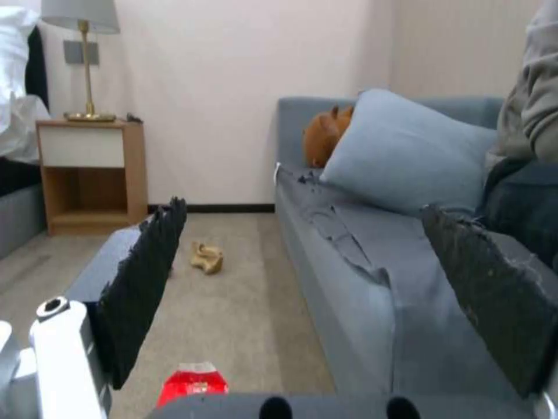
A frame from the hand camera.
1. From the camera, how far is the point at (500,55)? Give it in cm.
109.1cm or so.
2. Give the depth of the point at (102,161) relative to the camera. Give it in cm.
About 140.6cm from the camera.
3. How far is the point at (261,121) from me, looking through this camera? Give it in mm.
Depth: 1826mm.
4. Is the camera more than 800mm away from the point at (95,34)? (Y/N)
Y
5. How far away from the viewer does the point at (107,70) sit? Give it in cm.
Close to 163.8cm.
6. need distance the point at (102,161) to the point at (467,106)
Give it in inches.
It's about 65.6in.
